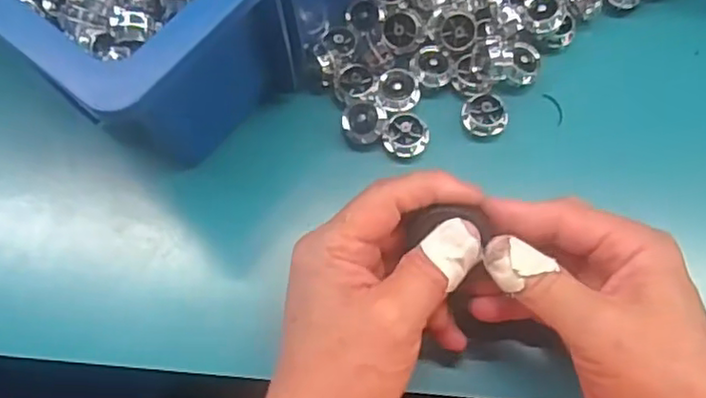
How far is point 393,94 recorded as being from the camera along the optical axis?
1.209 feet

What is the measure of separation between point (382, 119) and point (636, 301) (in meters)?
0.166

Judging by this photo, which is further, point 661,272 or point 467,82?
point 467,82

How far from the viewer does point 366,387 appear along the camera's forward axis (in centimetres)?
25.3

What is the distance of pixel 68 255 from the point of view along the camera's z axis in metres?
0.352

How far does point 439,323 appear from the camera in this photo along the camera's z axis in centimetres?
30.0

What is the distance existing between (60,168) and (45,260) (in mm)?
52

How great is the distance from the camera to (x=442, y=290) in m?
0.272

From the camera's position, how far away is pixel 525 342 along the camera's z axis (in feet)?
1.048

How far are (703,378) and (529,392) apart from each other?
0.094 metres

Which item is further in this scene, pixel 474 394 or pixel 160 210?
pixel 160 210

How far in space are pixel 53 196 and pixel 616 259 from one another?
0.289 meters

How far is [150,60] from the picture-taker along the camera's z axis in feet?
0.883

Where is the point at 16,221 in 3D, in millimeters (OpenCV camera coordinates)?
(-178, 12, 361)

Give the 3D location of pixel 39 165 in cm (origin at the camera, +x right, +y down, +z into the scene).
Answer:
(-17.2, -1.9, 37.4)

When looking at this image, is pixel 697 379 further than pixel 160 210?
No

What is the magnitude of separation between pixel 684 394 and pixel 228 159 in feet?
0.827

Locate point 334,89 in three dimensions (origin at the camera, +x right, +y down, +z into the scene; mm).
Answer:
(-10, -63, 379)

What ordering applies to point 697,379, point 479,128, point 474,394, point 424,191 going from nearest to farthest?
point 697,379
point 424,191
point 474,394
point 479,128

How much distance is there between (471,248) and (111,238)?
0.637 ft

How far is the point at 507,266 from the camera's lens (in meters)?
0.270

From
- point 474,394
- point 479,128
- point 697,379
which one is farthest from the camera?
point 479,128

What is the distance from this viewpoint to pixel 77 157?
0.372 meters
